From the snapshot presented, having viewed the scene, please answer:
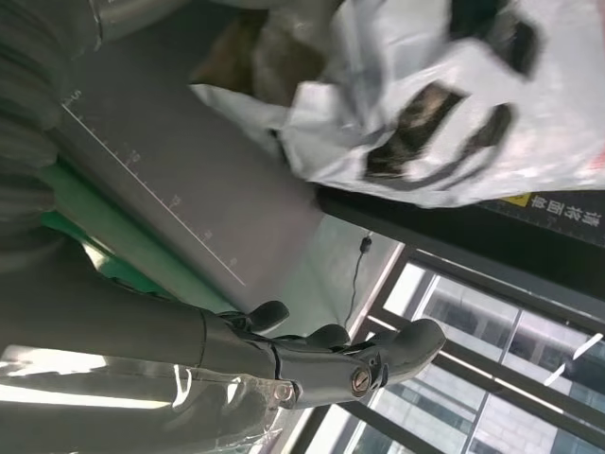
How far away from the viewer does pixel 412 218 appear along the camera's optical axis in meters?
0.339

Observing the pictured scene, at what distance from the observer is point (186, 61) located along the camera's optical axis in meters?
0.227

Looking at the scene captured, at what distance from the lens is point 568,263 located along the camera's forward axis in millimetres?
279

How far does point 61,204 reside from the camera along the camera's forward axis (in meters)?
0.213

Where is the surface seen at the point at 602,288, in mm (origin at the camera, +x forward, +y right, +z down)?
(264, 208, 43)

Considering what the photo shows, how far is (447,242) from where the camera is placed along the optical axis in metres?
0.327

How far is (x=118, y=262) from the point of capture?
254 mm

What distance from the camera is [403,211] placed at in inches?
13.54

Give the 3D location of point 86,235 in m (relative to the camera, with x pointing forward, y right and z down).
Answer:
(0.231, -0.117, 0.004)

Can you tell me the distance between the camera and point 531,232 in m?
0.300
